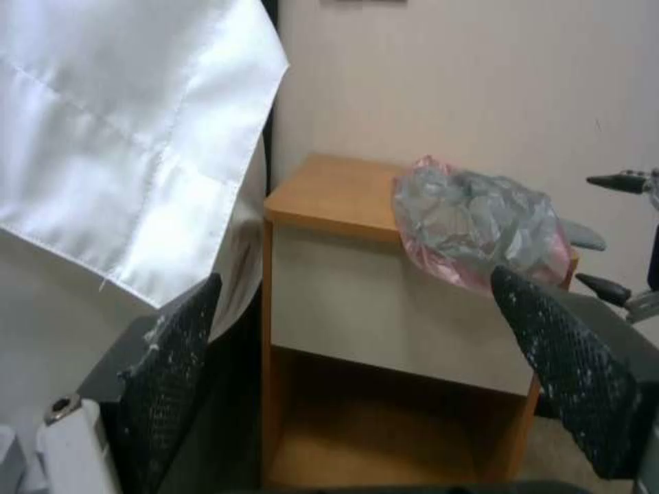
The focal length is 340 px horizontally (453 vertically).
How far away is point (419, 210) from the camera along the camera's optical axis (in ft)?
1.46

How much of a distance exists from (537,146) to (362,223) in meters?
0.48

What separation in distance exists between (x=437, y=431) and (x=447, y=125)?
47.5cm

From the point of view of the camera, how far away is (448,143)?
0.70 m

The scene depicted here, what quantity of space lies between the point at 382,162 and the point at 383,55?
6.32 inches

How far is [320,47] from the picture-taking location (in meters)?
0.68

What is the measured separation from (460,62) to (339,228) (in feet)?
1.38

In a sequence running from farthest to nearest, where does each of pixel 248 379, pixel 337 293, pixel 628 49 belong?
1. pixel 248 379
2. pixel 628 49
3. pixel 337 293

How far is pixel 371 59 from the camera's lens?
0.68 m

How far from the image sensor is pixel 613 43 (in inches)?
24.36

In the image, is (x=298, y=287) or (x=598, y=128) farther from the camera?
(x=598, y=128)

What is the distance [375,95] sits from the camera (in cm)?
69.3

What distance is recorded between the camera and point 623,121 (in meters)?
0.65

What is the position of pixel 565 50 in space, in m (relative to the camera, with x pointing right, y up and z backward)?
(0.448, 0.287, -0.630)

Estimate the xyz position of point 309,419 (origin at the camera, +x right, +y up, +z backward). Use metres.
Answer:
(-0.041, -0.258, -0.682)

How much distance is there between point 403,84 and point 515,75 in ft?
0.71

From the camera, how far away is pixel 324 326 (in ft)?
1.62

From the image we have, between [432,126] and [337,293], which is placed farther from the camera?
[432,126]

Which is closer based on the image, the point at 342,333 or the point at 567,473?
the point at 342,333

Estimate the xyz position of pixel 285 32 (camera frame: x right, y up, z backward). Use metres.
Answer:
(-0.092, 0.337, -0.683)

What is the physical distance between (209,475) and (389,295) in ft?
1.52

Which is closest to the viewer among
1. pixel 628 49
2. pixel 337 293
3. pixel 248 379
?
pixel 337 293

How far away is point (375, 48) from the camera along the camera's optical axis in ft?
2.19
